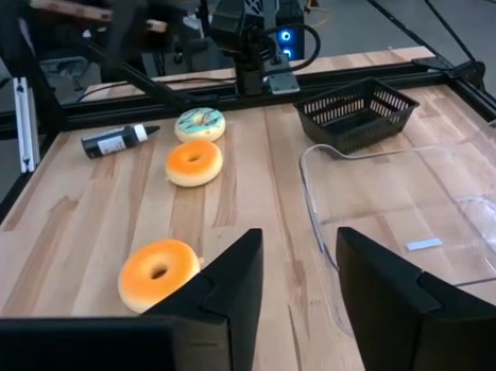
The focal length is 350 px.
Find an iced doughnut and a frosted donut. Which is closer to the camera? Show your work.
Iced doughnut: pixel (202, 123), depth ~ 55.4 cm
Frosted donut: pixel (161, 266), depth ~ 36.1 cm
Depths: 36.1 < 55.4
Closer to the camera: frosted donut
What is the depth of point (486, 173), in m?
0.46
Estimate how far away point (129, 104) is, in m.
0.65
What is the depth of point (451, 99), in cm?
60.7
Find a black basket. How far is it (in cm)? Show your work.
Pixel: (357, 115)
Endpoints: (306, 133), (407, 97)
Size in pixels = sqrt((407 - 306)**2 + (133 - 97)**2) = 107 px
True size ~ 16.2 cm
Depth = focal length * true size / size in pixels = 350 * 16.2 / 107 = 53.0 cm
